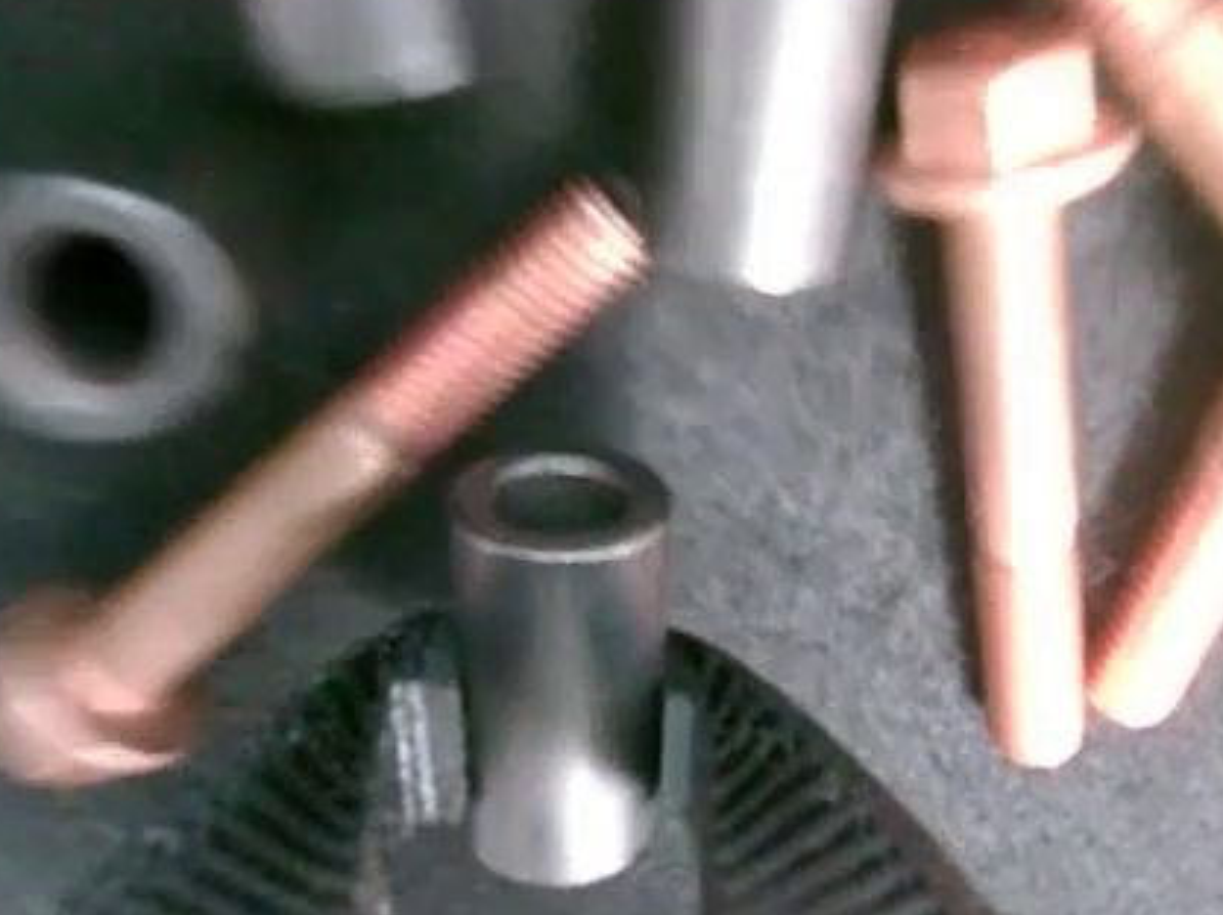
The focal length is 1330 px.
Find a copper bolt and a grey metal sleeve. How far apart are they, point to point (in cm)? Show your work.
Copper bolt: pixel (312, 488), depth ≈ 12.6 cm
Grey metal sleeve: pixel (564, 631), depth ≈ 11.2 cm
Offset across the image ≈ 2.7 cm
Depth offset = 12.6 − 11.2 = 1.4 cm
Total distance = √(offset across the image² + depth offset²) = √(2.7² + 1.4²) = 3.0 cm
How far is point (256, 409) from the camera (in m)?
0.137
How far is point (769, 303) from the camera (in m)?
0.129
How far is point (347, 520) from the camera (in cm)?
12.9
